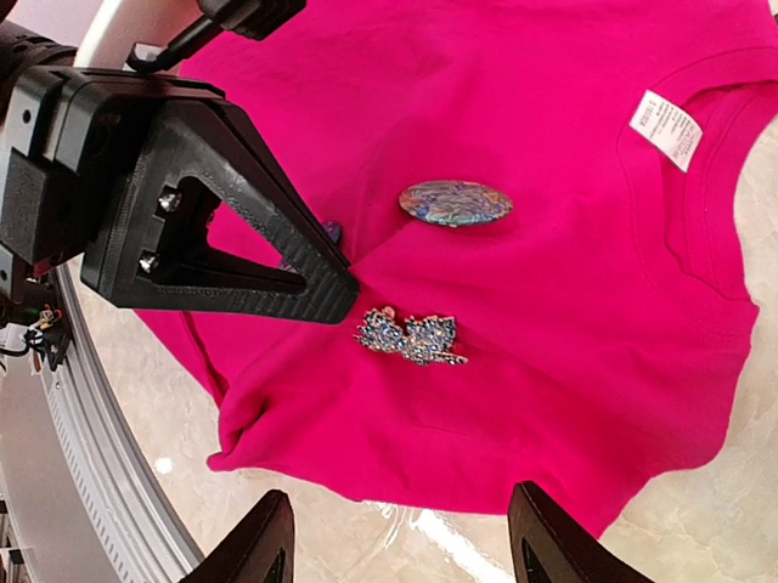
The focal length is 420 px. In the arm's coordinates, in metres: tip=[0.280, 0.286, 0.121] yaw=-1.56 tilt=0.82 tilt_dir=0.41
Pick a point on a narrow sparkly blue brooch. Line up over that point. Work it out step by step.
Narrow sparkly blue brooch: pixel (430, 337)
Spot straight below the gripper: (478, 461)
Error right in the picture ≈ -0.001 m
Error up in the picture ≈ 0.050 m
Picture right, in the arm's axes = (cos(yaw), sin(yaw)) = (cos(-1.56), sin(-1.56)) = (0.011, -1.000)
Picture up, in the arm's axes = (-sin(yaw), cos(yaw)) = (1.000, 0.011)
Move = error right * picture right + error up * picture up = -0.001 * (0.011, -1.000) + 0.050 * (1.000, 0.011) = (0.050, 0.002) m
New position = tip + move = (0.280, 0.286) + (0.050, 0.002) = (0.330, 0.288) m
Length of the move = sqrt(0.050^2 + 0.002^2) = 0.050 m
Lined up before the move (within 0.02 m)? 0.050 >= 0.02, so no
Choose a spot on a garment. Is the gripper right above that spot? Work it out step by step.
Garment: pixel (601, 304)
Spot straight below the gripper: (478, 461)
Error right in the picture ≈ 0.063 m
Error up in the picture ≈ 0.063 m
Picture right, in the arm's axes = (cos(yaw), sin(yaw)) = (cos(-1.56), sin(-1.56)) = (0.011, -1.000)
Picture up, in the arm's axes = (-sin(yaw), cos(yaw)) = (1.000, 0.011)
Move = error right * picture right + error up * picture up = 0.063 * (0.011, -1.000) + 0.063 * (1.000, 0.011) = (0.064, -0.062) m
New position = tip + move = (0.280, 0.286) + (0.064, -0.062) = (0.344, 0.224) m
Length of the move = sqrt(0.064^2 + (-0.062)^2) = 0.089 m
Lined up (within 0.02 m)? 0.089 >= 0.02, so no
